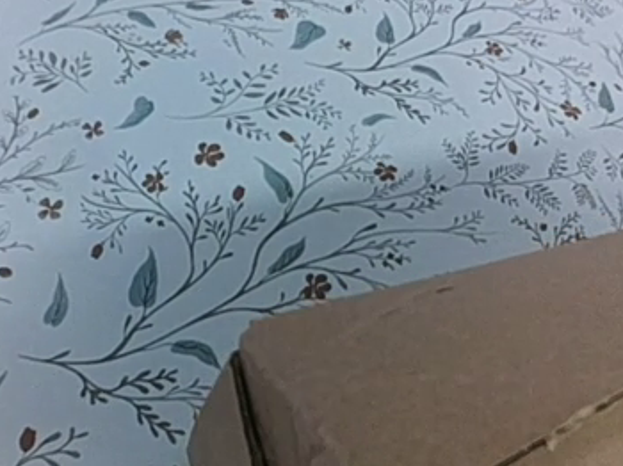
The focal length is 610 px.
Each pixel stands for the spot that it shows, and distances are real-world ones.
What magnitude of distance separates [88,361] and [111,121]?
0.456ft

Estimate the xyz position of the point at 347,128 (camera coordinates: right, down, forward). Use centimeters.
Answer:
(2.2, -6.4, 36.9)

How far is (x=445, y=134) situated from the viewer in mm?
386

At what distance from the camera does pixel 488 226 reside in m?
0.361

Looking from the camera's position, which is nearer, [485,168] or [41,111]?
[41,111]

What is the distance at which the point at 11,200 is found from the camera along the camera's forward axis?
296 millimetres

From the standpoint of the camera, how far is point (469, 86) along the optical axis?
412mm

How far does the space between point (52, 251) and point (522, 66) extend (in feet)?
1.174

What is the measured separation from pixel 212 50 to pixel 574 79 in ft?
0.939

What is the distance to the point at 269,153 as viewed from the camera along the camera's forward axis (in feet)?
1.137

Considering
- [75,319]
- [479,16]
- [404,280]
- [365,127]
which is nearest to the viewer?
[75,319]

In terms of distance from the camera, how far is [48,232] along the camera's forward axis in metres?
0.294

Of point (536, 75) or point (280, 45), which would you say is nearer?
point (280, 45)

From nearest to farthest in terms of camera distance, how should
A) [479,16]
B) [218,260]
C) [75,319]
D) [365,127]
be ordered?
[75,319] → [218,260] → [365,127] → [479,16]

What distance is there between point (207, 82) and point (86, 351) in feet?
0.580

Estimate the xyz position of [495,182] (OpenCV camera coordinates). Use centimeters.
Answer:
(11.9, -3.3, 37.9)

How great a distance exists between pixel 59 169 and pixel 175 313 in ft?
0.340

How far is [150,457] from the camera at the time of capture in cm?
25.8

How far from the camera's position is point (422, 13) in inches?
17.19

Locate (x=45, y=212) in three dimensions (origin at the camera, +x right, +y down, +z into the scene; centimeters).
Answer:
(-13.9, -1.1, 29.7)

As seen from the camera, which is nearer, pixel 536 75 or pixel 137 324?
pixel 137 324

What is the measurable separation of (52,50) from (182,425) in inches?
9.43

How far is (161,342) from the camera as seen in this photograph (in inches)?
11.17
